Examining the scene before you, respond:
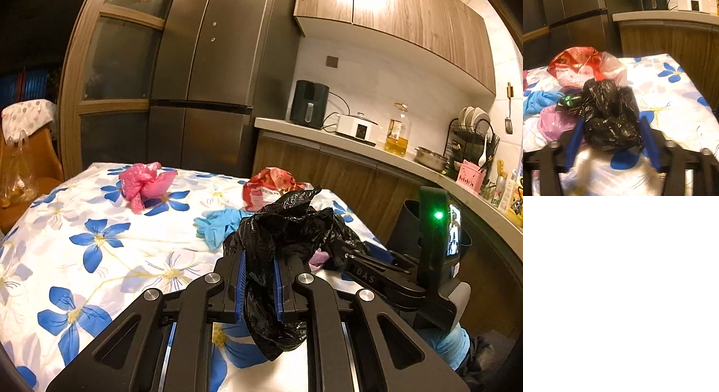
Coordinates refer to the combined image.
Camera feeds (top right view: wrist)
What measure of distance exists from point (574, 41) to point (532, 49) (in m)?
0.508

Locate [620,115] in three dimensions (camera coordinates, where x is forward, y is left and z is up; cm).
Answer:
(12.1, 0.0, -1.6)

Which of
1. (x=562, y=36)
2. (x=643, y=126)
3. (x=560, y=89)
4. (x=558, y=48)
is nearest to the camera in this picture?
(x=643, y=126)

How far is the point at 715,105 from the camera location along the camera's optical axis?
729 millimetres

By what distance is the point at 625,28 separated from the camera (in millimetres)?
776

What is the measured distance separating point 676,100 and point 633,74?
5.57 inches

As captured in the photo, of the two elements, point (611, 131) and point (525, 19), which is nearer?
point (611, 131)

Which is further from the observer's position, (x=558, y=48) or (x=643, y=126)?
(x=558, y=48)

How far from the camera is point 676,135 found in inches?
6.14

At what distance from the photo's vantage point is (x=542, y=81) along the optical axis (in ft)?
1.046

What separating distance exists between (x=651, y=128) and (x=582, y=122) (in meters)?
0.059

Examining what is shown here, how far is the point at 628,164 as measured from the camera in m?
0.129

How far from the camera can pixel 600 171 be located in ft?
0.406

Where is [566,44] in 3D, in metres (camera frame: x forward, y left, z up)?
(0.982, 0.472, 0.469)

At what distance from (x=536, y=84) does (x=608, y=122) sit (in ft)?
1.008

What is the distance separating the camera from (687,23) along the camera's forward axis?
557 millimetres

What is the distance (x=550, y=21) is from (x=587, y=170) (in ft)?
4.253

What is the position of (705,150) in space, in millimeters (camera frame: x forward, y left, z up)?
(70, -59, -38)

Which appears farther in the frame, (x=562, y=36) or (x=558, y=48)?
(x=558, y=48)

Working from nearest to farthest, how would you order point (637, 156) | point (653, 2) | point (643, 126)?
1. point (643, 126)
2. point (637, 156)
3. point (653, 2)

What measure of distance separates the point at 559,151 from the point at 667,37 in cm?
78.7

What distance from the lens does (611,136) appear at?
0.367 feet

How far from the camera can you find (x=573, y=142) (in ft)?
0.265
